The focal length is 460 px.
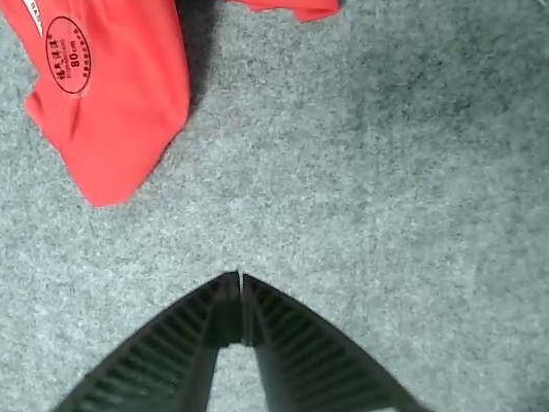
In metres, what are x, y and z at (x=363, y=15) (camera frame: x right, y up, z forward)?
(0.038, 0.082, 0.202)

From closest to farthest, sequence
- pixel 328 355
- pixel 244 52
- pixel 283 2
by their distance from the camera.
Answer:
pixel 328 355
pixel 283 2
pixel 244 52

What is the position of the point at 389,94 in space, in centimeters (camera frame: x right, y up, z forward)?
(5.1, 4.9, 20.7)

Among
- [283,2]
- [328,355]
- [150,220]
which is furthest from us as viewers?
[150,220]

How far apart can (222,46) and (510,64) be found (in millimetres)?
124

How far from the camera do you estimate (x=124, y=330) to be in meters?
0.254

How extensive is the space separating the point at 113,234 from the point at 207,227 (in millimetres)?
52

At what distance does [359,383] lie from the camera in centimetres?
8.8

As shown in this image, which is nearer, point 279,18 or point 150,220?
point 279,18

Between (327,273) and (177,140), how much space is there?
0.098m

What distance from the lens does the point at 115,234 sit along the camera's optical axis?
0.243 metres

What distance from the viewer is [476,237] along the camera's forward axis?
0.212m

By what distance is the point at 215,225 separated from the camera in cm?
23.3

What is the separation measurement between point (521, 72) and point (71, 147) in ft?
0.663

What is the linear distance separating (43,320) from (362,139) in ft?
0.660

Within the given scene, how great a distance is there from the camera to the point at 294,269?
23.0cm

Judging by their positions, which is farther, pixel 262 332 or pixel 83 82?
pixel 83 82

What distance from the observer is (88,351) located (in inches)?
10.26

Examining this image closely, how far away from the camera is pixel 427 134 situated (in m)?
0.207

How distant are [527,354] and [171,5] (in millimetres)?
215

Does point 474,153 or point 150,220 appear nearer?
point 474,153

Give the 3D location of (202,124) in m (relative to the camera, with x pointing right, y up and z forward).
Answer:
(-0.035, 0.040, 0.224)

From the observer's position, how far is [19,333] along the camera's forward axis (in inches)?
10.47
